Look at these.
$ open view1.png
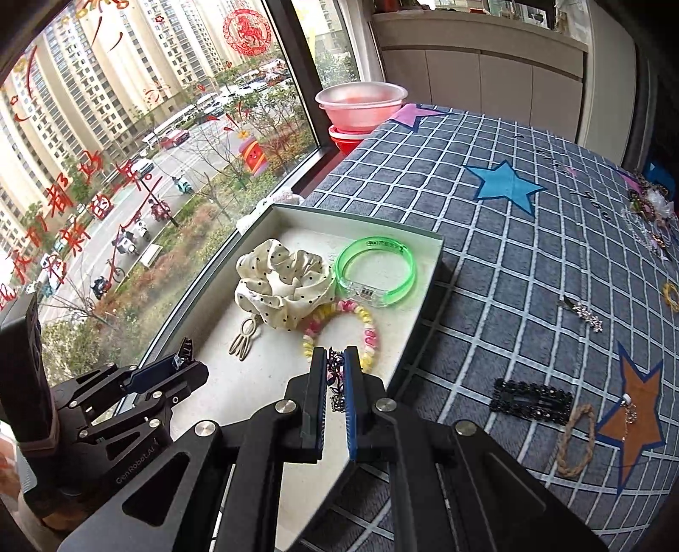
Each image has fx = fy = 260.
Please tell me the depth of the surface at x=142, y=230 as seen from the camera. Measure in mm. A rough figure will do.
Looks like 668 mm.
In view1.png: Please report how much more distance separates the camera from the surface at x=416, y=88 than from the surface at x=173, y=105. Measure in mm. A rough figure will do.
Looks like 526 mm.
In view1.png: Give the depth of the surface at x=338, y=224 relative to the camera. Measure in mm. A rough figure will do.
285 mm or so.
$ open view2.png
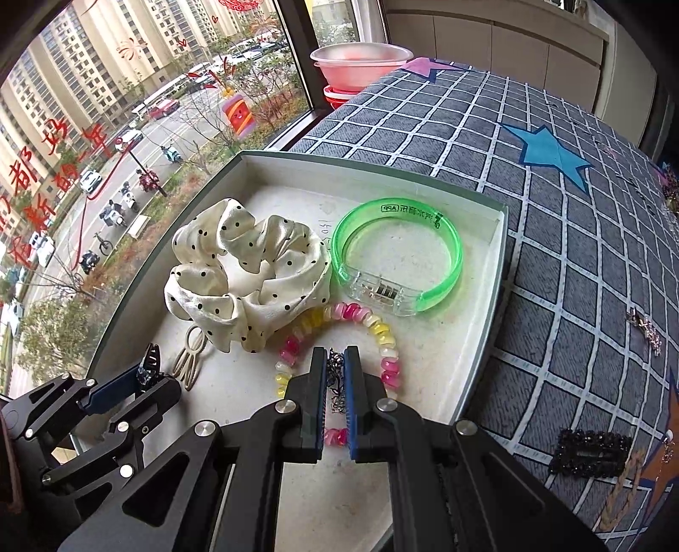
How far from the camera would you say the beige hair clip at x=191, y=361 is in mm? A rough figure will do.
It's 144 mm away.
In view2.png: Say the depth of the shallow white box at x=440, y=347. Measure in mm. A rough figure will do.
Roughly 126 mm.
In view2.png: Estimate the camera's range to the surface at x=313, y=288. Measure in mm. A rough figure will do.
It's about 134 mm away.
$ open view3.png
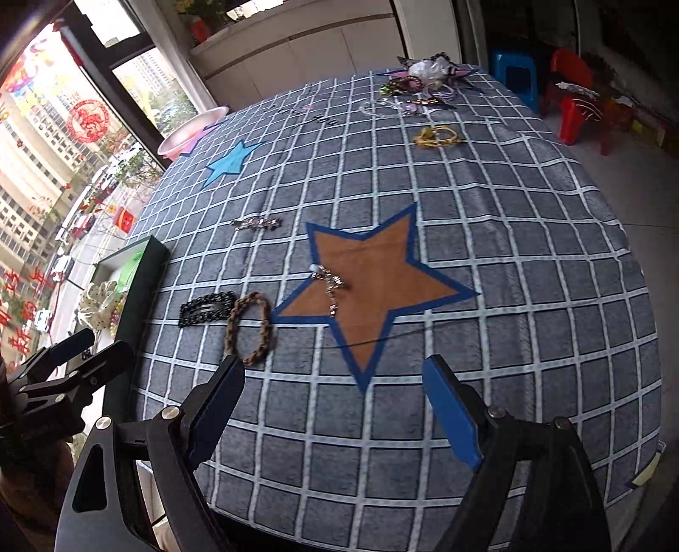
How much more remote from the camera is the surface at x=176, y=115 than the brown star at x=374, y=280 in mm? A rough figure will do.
I'd say 910 mm.
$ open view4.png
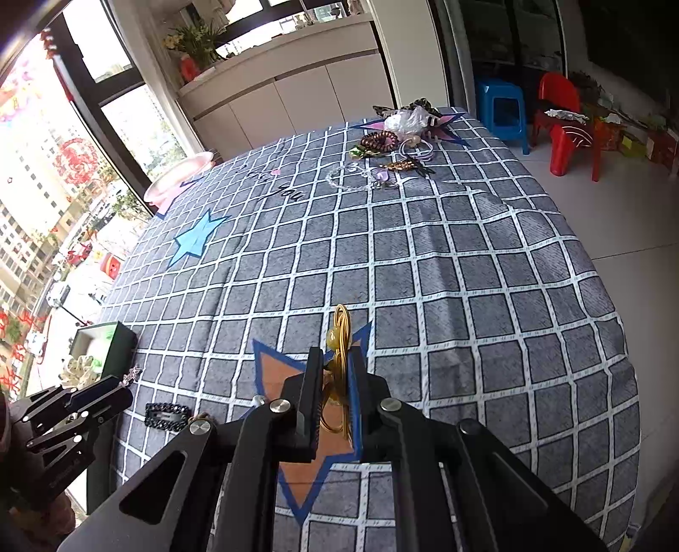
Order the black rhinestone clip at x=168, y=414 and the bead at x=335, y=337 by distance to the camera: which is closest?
It looks like the bead is nearer.
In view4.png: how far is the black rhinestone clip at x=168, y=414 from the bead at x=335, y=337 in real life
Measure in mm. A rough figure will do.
Estimated: 211 mm.
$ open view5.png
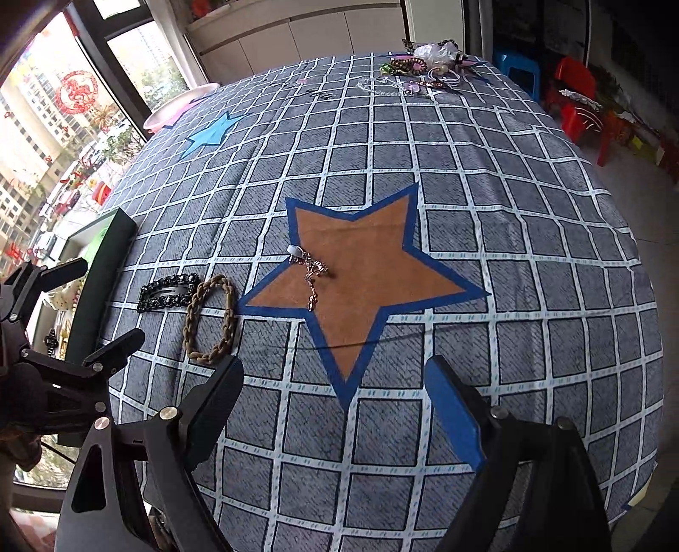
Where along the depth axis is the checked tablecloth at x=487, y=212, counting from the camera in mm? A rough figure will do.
It's 164 mm away.
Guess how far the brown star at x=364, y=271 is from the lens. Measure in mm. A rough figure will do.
Maybe 164 mm.
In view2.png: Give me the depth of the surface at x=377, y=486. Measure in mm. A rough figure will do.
Its depth is about 100 mm.
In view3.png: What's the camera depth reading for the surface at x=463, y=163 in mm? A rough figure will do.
It's about 230 mm away.
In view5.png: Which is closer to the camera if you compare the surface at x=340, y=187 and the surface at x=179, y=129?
Pretty sure it's the surface at x=340, y=187.
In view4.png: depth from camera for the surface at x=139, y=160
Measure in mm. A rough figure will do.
The camera is 1010 mm from the surface at x=139, y=160.
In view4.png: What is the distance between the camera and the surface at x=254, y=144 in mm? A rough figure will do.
That's 1368 mm.
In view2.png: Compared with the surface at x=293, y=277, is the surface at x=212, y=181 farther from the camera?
yes
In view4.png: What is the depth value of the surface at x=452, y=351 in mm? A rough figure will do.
I'd say 174 mm.
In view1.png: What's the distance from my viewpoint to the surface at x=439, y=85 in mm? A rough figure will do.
Depth: 1020 mm.
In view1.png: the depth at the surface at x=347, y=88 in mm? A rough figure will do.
The camera is 1007 mm from the surface at x=347, y=88.
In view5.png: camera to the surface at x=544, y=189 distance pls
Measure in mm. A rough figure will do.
165 mm.
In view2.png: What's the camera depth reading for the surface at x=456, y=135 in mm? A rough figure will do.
Its depth is about 209 mm.
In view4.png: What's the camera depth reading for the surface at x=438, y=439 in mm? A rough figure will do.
It's about 62 mm away.
